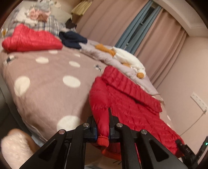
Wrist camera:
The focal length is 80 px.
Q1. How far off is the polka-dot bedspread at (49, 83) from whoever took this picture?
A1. 19.4 cm

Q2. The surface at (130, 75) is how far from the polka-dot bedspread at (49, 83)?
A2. 65.1 cm

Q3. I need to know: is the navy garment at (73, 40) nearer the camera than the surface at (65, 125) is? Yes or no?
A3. No

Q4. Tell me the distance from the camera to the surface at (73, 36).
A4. 61.1 cm

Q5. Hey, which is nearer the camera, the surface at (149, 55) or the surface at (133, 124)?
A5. The surface at (133, 124)

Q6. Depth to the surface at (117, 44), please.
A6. 127.8 cm

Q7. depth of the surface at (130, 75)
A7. 69.2 cm

